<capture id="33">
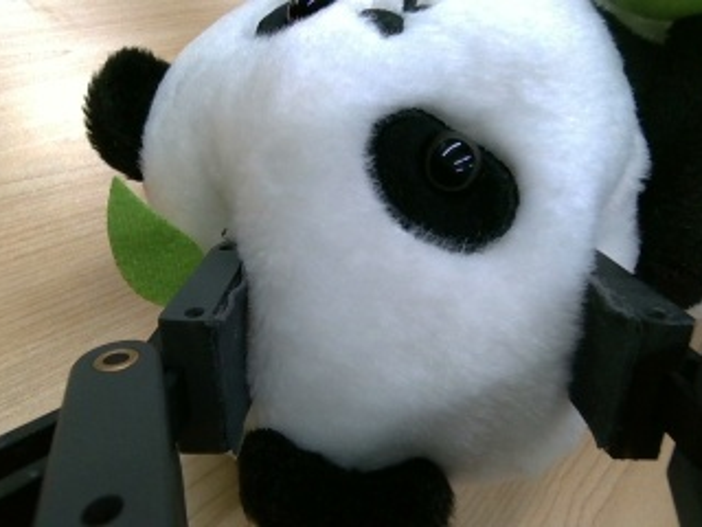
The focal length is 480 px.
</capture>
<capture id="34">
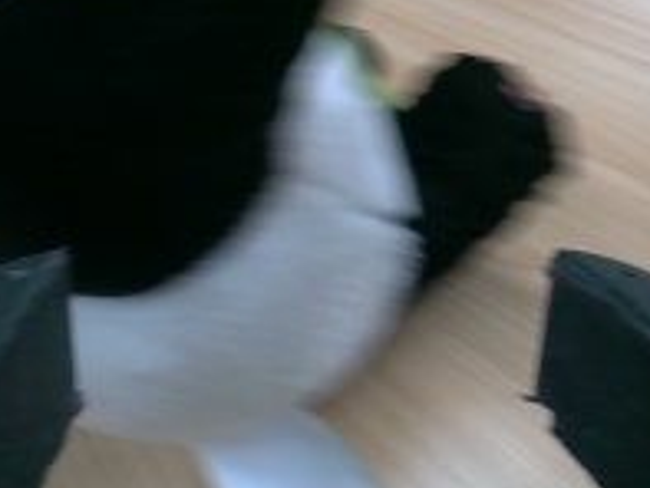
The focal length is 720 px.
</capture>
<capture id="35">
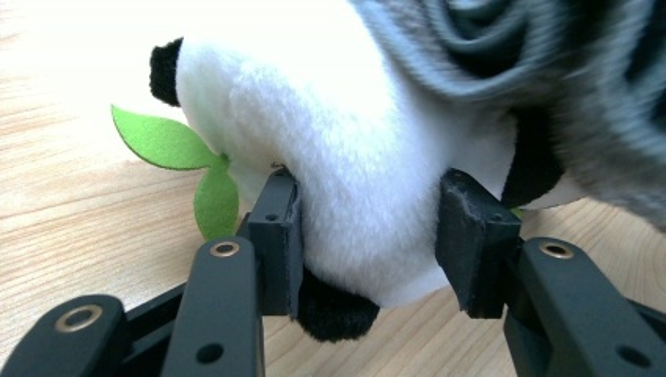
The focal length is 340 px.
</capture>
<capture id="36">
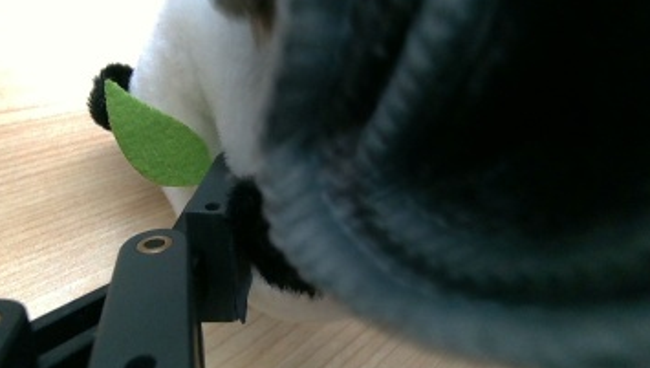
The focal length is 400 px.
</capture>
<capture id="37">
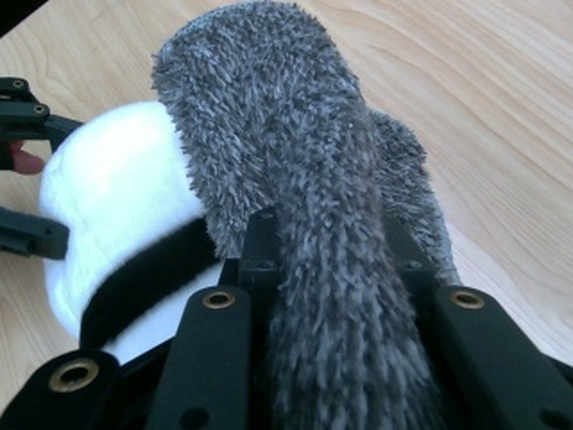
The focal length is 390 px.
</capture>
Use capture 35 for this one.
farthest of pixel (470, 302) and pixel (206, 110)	pixel (206, 110)
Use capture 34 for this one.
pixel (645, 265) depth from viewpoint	23.5 cm
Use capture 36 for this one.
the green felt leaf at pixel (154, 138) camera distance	10.7 cm
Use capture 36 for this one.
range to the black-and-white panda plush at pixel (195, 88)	9.5 cm
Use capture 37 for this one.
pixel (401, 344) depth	6.6 cm
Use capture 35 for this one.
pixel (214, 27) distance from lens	9.1 cm
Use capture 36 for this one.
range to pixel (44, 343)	6.4 cm
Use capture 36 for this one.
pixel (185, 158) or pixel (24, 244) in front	pixel (185, 158)
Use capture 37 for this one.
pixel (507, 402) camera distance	4.9 cm
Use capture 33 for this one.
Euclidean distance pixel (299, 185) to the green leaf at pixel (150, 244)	5.7 cm
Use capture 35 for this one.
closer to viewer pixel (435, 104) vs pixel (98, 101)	pixel (435, 104)
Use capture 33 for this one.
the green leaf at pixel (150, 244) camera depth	11.0 cm
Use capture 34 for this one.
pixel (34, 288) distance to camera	8.3 cm
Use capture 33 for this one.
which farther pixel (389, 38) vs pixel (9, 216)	pixel (9, 216)
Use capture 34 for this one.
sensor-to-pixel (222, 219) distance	14.8 cm
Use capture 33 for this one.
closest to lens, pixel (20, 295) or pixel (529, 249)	pixel (529, 249)
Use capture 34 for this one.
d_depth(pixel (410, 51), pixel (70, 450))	12.0 cm
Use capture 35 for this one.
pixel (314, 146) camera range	8.5 cm
